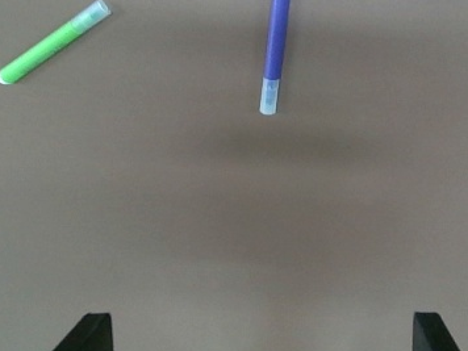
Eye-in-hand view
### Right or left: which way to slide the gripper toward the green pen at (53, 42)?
Left

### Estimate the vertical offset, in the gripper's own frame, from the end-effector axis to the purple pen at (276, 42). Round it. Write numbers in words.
Up twelve centimetres

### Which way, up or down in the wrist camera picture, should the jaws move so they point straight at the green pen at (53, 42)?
Up

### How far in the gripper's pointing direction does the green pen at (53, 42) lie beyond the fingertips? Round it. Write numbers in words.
Thirty-two centimetres

